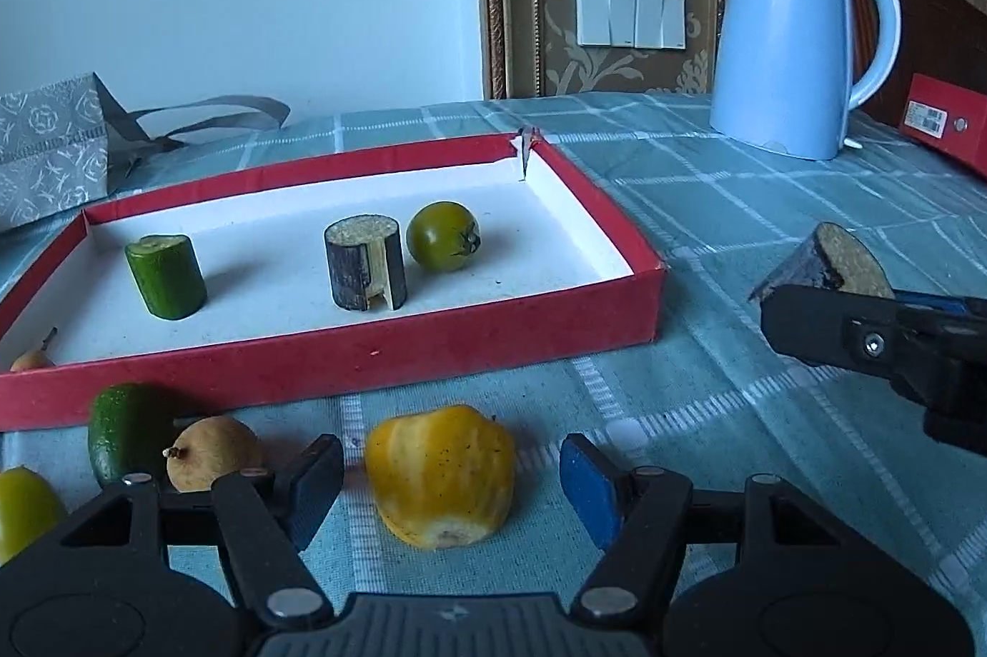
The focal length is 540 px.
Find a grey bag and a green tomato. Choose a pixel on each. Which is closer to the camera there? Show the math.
Grey bag: at (8, 162), depth: about 35.1 cm
Green tomato: at (444, 229), depth: about 24.7 cm
Comparison: 24.7 < 35.1
Closer: green tomato
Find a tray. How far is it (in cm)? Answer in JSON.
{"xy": [567, 262], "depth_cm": 26.6}
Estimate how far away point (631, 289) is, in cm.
19.2
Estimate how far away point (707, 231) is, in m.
0.30
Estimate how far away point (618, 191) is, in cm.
34.6
